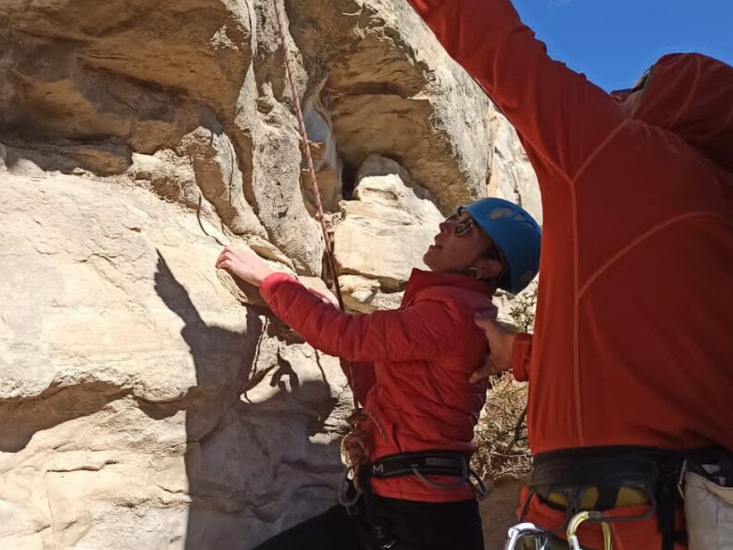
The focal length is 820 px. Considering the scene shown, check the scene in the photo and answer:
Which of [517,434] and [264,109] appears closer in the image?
[264,109]

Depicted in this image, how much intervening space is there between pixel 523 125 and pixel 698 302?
1.75ft

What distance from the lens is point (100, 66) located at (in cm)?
331

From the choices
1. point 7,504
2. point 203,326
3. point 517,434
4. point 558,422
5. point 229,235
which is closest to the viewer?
point 558,422

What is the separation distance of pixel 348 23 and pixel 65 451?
2.86 meters

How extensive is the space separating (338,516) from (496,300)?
3784 millimetres

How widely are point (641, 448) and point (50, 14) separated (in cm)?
260

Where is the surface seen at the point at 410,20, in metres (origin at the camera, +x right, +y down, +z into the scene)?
(0.27, -1.54, 4.97)

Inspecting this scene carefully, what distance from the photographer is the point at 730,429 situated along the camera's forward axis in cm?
174

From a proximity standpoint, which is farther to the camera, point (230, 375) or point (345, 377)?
point (345, 377)

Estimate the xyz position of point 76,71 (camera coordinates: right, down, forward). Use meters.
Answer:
(-1.14, -0.80, 3.20)

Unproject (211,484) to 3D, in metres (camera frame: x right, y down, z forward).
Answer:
(-0.58, 0.78, 3.05)

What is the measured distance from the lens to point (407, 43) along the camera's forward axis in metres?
4.90

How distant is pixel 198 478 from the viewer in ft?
9.90

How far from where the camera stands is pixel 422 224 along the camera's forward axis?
5551 millimetres

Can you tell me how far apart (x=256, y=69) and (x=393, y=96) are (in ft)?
4.87

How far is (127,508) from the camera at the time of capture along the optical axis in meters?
2.78

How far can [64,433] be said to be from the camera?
2728 mm

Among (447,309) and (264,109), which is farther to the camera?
(264,109)

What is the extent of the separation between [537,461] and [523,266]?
3.75ft

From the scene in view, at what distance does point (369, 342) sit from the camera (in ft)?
8.72

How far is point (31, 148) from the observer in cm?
311

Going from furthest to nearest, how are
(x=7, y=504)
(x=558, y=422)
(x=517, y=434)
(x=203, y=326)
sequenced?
(x=517, y=434) → (x=203, y=326) → (x=7, y=504) → (x=558, y=422)
